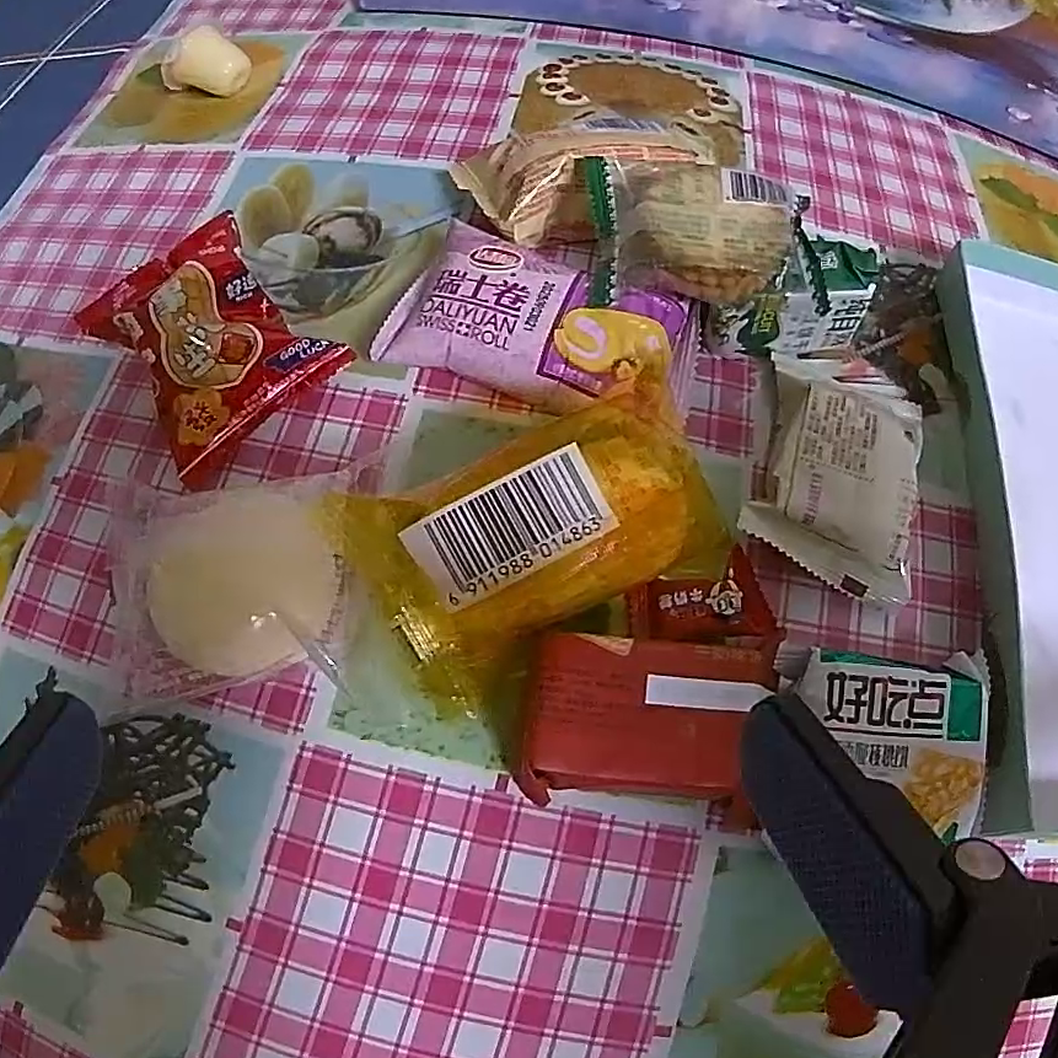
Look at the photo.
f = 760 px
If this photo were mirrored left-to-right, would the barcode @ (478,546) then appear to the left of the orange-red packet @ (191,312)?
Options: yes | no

yes

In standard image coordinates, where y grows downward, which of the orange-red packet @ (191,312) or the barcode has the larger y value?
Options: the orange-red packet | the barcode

the barcode

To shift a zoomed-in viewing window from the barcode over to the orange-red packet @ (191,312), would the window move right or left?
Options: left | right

left

